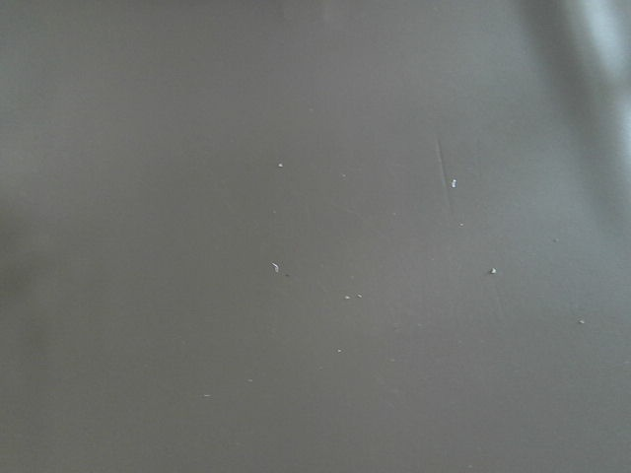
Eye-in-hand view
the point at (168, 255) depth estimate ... 14 in
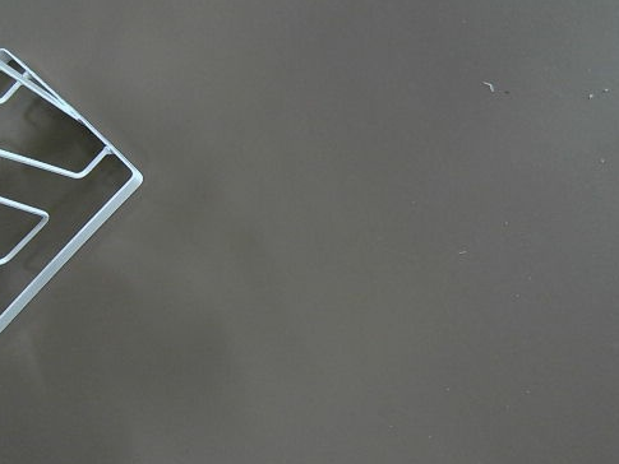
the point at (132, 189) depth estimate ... 15 in
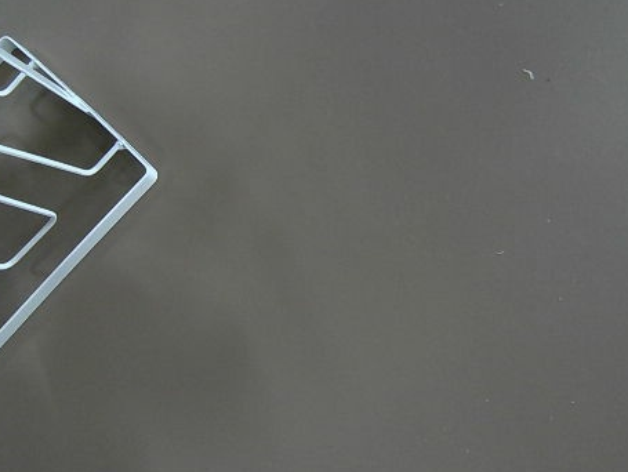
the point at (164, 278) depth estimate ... 15 in
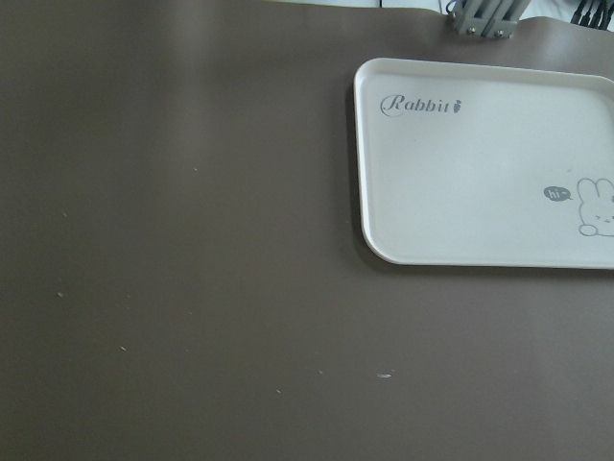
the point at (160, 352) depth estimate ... 15 in
